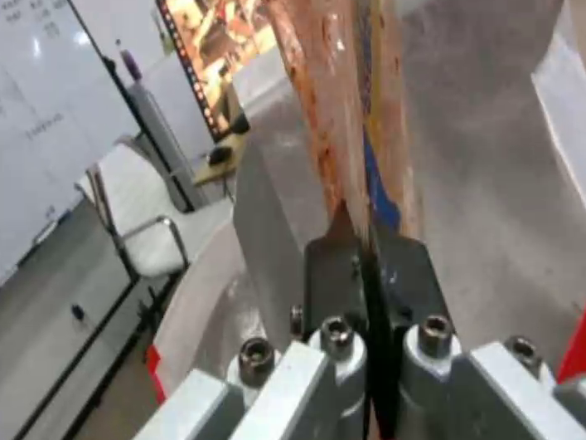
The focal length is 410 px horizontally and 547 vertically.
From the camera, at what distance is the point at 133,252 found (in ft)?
6.921

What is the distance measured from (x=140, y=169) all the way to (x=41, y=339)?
975mm

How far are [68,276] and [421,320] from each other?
9.710 ft

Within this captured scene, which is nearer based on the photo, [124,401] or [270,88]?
[270,88]

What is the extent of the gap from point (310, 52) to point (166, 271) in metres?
2.090

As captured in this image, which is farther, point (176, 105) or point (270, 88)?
point (176, 105)

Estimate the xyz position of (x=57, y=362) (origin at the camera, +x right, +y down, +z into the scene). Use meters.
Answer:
(-1.439, 0.655, 2.540)

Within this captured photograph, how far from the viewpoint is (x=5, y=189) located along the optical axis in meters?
2.285

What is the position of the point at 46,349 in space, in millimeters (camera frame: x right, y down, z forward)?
(-1481, 583, 2495)

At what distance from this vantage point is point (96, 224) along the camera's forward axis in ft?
9.395

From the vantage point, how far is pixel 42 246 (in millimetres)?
2555

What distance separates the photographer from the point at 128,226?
2195 millimetres

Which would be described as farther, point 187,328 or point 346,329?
point 187,328

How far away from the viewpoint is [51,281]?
8.468 ft

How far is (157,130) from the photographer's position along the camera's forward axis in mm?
3107

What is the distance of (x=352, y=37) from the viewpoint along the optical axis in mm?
129

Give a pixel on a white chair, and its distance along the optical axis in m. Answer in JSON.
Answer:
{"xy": [140, 198], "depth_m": 2.339}

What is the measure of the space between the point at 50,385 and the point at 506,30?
9.398 ft
